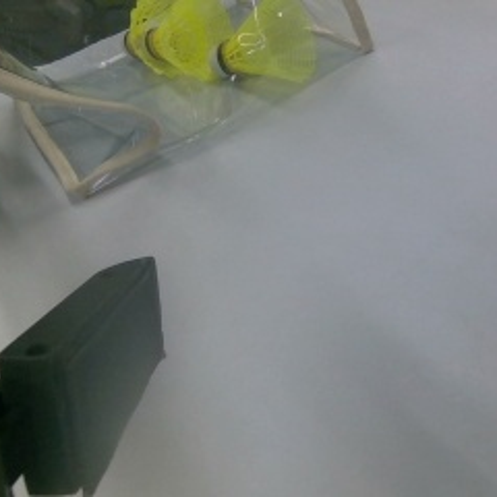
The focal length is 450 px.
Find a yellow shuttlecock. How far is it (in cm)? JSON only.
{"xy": [270, 46], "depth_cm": 30.9}
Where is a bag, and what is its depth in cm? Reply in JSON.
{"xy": [127, 77], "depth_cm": 39.5}
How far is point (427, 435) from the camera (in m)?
0.155
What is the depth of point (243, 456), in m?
0.162
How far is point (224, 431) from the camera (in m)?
0.170
